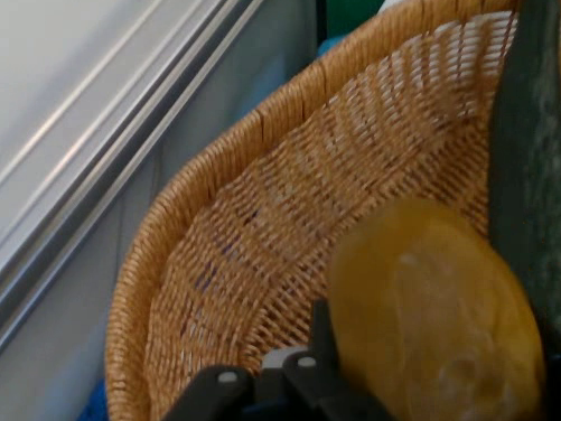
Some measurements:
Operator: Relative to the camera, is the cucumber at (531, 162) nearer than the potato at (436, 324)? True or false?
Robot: false
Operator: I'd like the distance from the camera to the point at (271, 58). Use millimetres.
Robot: 796mm
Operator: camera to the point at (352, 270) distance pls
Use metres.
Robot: 0.152m
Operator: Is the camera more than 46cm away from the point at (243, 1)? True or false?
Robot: true
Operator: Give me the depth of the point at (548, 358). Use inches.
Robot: 5.6in
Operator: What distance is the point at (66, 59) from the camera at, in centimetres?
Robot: 50.5cm
